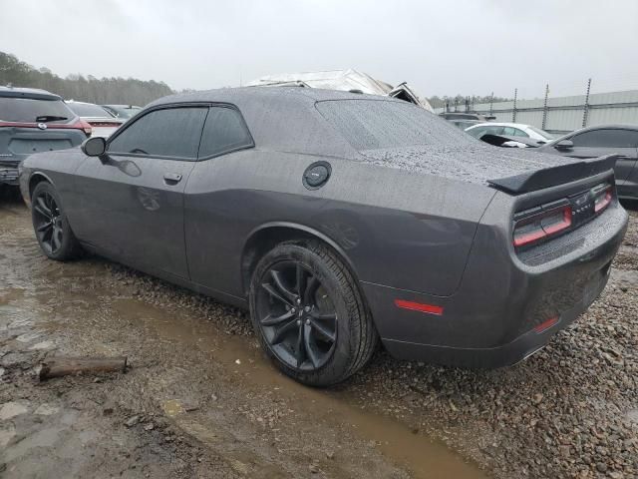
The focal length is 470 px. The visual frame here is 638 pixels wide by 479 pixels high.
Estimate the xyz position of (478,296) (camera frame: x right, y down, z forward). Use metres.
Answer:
(0.63, 0.23, 1.86)

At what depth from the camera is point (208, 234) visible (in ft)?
9.12

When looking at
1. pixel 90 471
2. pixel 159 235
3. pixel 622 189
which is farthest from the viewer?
pixel 622 189

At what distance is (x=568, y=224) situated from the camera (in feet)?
7.09

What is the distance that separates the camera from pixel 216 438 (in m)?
2.07

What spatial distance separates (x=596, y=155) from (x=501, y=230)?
6.62m

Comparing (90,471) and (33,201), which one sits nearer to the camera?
(90,471)

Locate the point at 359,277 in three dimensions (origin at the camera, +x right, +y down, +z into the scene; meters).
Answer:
(0.19, 0.18, 2.16)

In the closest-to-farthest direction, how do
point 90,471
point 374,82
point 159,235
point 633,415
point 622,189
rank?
point 90,471
point 633,415
point 159,235
point 622,189
point 374,82

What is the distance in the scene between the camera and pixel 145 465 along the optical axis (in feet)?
6.20

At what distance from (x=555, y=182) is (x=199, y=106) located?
216 cm

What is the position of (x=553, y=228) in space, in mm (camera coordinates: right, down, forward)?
(1032, -50, 2066)

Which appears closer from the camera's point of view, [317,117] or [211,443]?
[211,443]

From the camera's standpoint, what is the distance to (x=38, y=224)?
4477 mm

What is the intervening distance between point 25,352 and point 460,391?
2.48 metres

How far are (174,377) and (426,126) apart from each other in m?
2.15

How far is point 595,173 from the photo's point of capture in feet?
7.89

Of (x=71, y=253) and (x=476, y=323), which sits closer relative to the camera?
(x=476, y=323)

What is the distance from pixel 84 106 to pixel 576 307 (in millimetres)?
11069

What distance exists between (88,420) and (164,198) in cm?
137

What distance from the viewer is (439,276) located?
6.31 feet

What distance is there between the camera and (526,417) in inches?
88.3

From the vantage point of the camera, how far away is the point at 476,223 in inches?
71.5
